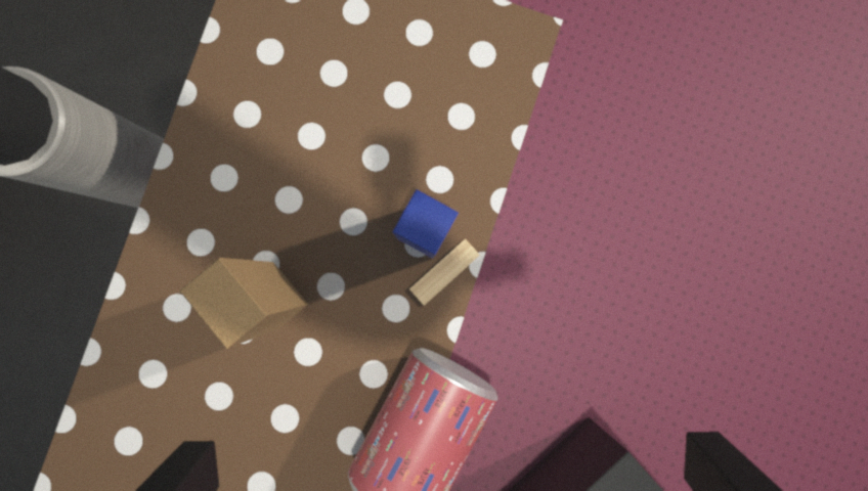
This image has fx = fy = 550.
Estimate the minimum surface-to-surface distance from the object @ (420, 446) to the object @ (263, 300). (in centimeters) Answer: 9.3
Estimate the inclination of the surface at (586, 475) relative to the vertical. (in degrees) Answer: 0
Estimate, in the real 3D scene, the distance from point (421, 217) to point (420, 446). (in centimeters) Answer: 15.9
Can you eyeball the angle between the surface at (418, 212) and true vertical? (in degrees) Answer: 90
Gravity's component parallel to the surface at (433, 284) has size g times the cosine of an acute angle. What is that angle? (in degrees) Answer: 90
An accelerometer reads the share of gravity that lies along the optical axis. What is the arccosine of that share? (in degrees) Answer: 3
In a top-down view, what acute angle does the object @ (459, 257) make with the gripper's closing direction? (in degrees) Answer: 41
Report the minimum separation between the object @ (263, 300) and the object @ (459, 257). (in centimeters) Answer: 8.5
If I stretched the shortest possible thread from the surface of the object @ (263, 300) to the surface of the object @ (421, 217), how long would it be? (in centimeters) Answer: 9.2
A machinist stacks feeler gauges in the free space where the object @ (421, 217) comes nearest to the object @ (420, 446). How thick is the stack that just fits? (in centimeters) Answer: 7.1
